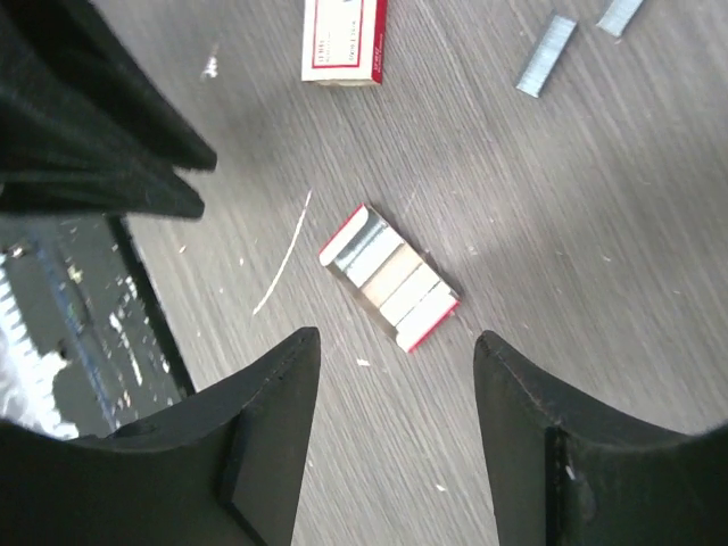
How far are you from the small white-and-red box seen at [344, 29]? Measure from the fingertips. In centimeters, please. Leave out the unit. 17.1
